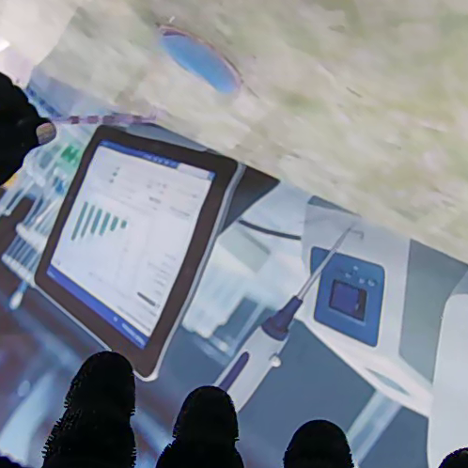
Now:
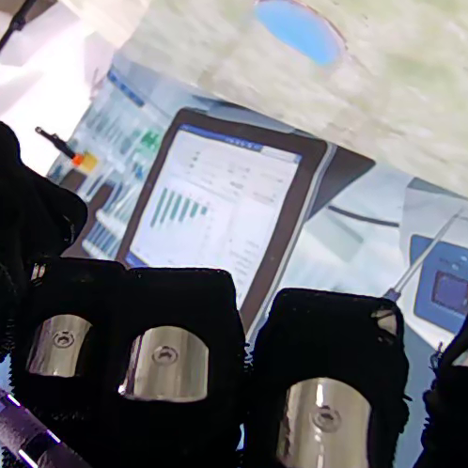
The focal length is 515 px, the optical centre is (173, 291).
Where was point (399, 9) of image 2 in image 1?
[279, 52]
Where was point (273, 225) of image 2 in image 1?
[188, 238]
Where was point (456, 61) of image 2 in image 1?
[329, 98]
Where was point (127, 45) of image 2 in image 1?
[45, 62]
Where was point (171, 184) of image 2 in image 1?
[91, 198]
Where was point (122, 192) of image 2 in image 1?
[43, 205]
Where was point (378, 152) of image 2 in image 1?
[279, 172]
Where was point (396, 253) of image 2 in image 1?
[298, 263]
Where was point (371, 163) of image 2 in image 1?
[275, 182]
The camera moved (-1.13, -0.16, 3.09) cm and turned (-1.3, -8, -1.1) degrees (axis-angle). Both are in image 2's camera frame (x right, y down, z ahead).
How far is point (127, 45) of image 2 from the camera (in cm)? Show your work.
In image 1: (45, 62)
Lens distortion: small
Corrected for the turn = (45, 62) rotated by (1.3, 8, 1.1) degrees = (123, 52)
Disparity in y = 52 - 45 = 7 px, too small to triangulate
Depth ≈ 91.1 cm
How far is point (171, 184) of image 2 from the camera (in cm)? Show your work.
In image 1: (91, 198)
Lens distortion: small
Corrected for the turn = (91, 198) rotated by (1.3, 8, 1.1) degrees = (165, 186)
Disparity in x = 165 - 171 = -6 px, too small to triangulate
Depth ≈ 99.0 cm
